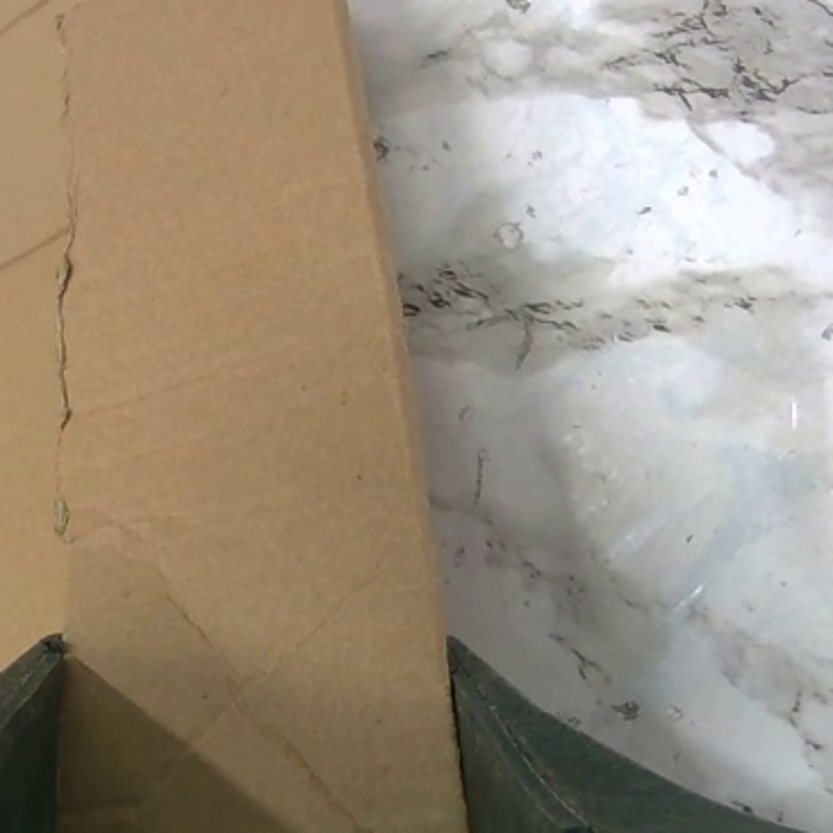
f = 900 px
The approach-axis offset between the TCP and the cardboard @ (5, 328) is 13 cm.
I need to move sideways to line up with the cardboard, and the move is 8 cm to the left.
